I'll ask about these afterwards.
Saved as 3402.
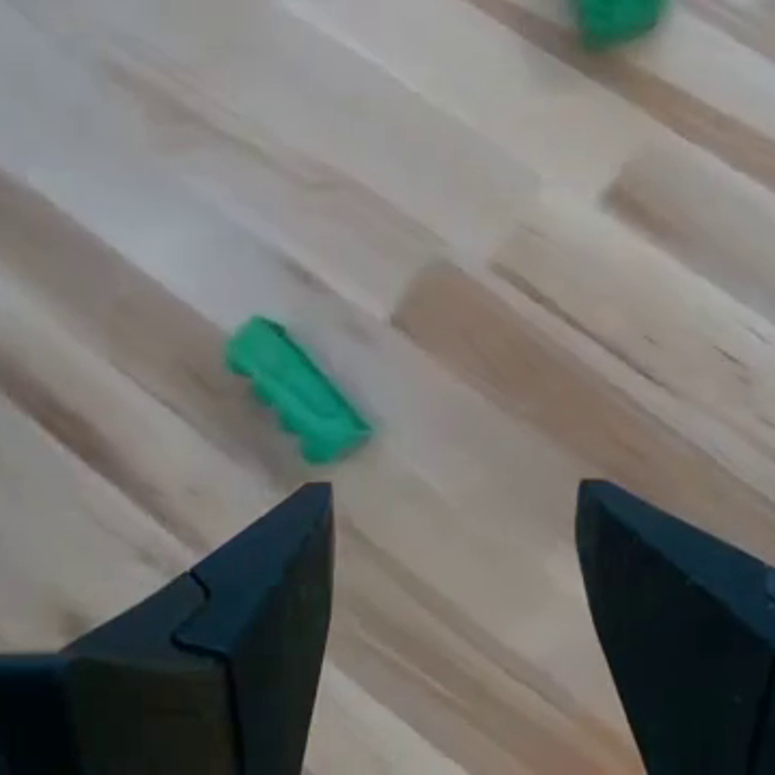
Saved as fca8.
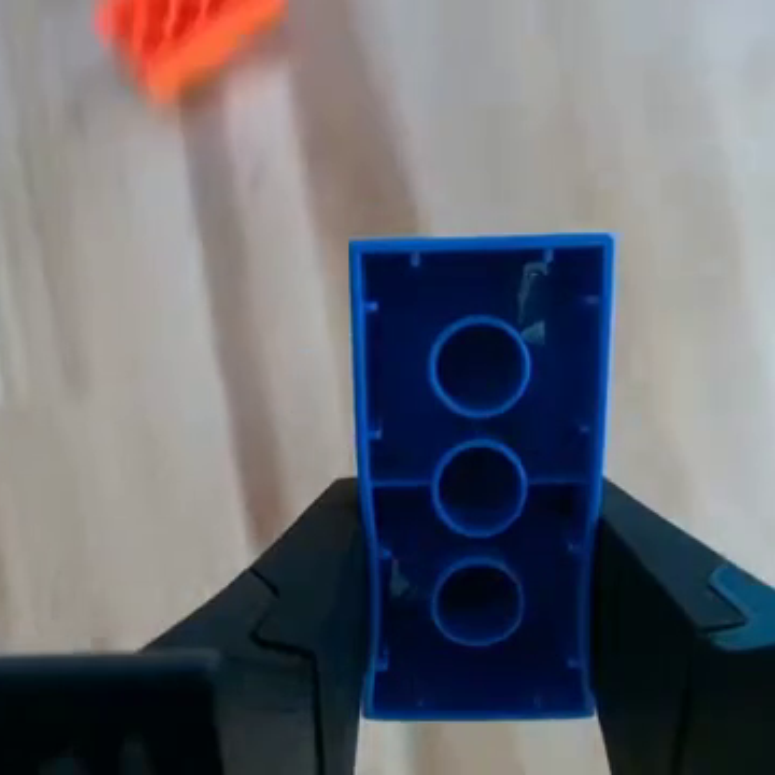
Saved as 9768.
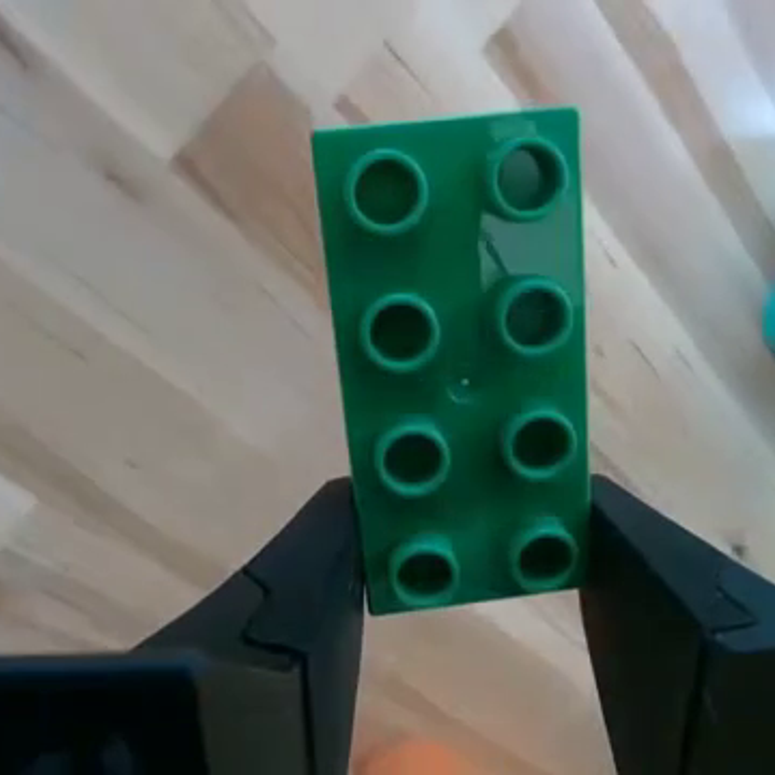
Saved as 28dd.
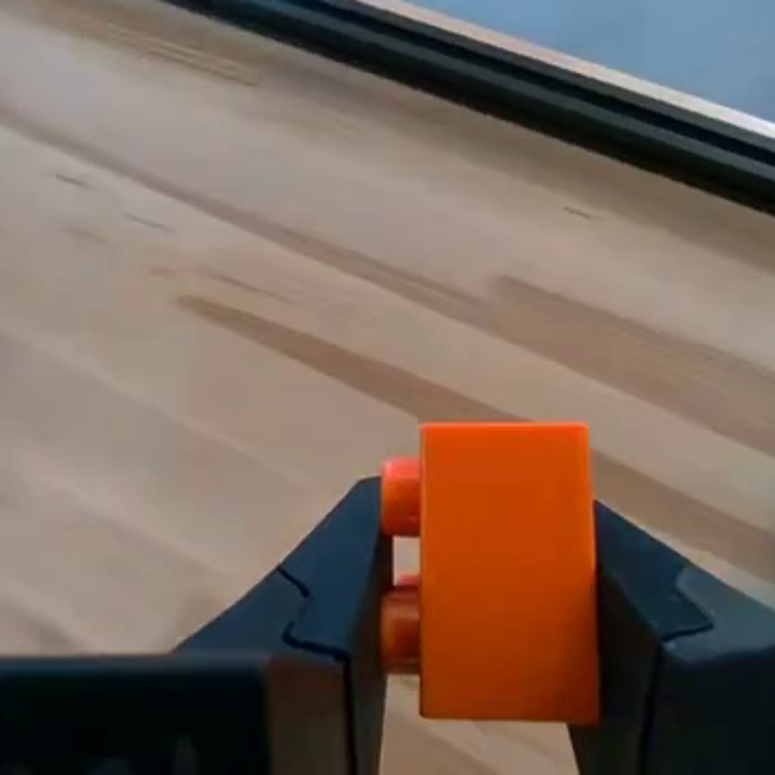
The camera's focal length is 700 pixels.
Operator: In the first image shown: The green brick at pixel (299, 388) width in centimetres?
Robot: About 2.6 centimeters across.
